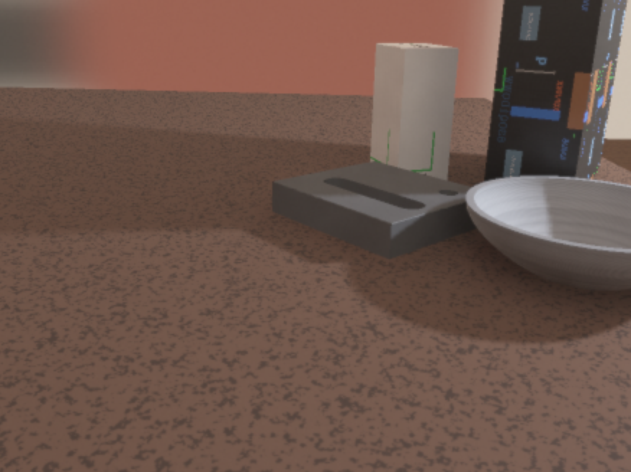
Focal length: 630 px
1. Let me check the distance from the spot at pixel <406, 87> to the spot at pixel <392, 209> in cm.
12.8 cm
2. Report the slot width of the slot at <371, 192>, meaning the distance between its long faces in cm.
1.9 cm
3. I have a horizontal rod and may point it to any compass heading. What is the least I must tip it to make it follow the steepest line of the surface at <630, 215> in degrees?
48°
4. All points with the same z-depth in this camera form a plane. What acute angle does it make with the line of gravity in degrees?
20°
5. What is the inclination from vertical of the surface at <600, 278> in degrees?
48°
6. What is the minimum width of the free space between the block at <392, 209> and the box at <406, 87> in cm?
0.5 cm
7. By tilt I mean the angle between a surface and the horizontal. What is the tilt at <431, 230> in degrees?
90°
